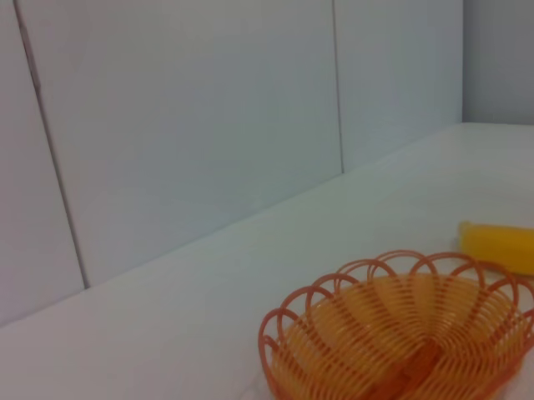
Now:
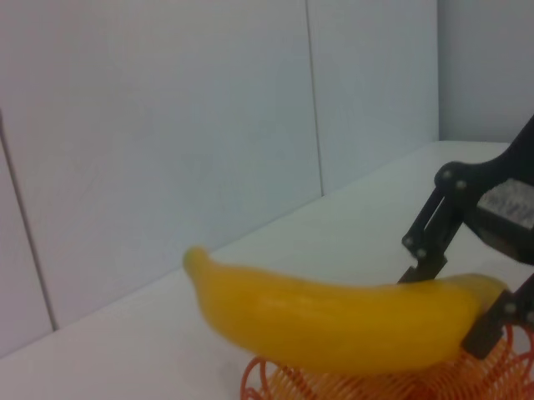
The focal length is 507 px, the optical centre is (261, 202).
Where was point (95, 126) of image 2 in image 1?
[127, 97]
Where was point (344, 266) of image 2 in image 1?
[360, 238]
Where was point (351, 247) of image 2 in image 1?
[369, 221]
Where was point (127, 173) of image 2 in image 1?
[155, 144]
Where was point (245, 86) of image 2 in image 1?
[270, 63]
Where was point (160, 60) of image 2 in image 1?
[189, 35]
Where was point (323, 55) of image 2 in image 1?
[346, 35]
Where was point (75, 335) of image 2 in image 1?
[106, 293]
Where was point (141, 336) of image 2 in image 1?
[167, 295]
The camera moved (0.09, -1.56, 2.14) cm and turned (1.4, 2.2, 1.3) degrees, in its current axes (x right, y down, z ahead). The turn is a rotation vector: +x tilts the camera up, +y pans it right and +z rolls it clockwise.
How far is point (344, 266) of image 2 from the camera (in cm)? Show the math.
Match in image 1: (360, 238)
Lens distortion: small
Corrected for the turn = (360, 238) rotated by (-1.4, -2.2, -1.3) degrees = (341, 248)
Disparity in y = 248 - 266 = -18 px
Pixels from centre = 248 - 202 = 46 px
Depth = (focal length · move down - pixels from centre · move ahead) / disparity = (507 · (-1.56) - 46 · 2.14) / (-18) = (-790.92 - 98.44) / (-18) = -889.36 / (-18) = 49.4 cm
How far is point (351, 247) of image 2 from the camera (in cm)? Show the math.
Match in image 1: (369, 221)
Lens distortion: small
Corrected for the turn = (369, 221) rotated by (-1.4, -2.2, -1.3) degrees = (349, 231)
Disparity in y = 231 - 247 = -16 px
Pixels from centre = 231 - 202 = 29 px
Depth = (focal length · move down - pixels from centre · move ahead) / disparity = (507 · (-1.56) - 29 · 2.14) / (-16) = (-790.92 - 62.06) / (-16) = -852.98 / (-16) = 53.3 cm
